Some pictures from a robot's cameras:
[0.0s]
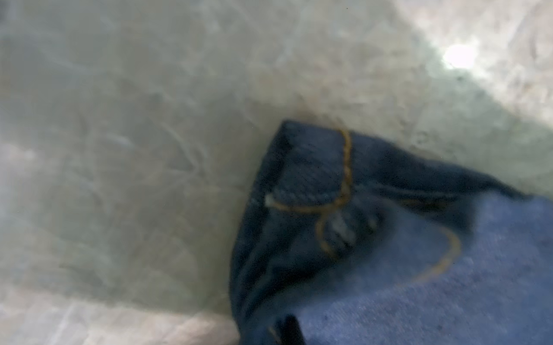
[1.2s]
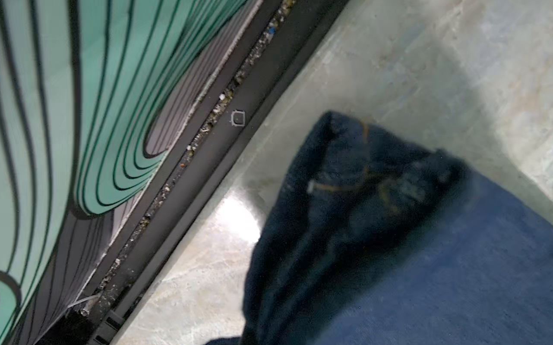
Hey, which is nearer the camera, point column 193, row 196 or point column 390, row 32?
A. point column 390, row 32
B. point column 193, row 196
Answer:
A
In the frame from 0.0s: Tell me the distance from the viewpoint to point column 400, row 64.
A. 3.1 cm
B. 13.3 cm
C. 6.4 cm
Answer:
C
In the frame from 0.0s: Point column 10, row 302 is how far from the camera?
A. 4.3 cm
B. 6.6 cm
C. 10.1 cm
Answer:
B
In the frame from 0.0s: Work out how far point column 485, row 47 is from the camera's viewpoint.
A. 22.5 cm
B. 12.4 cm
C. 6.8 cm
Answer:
C
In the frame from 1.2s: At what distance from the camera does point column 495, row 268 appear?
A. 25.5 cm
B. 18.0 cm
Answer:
B
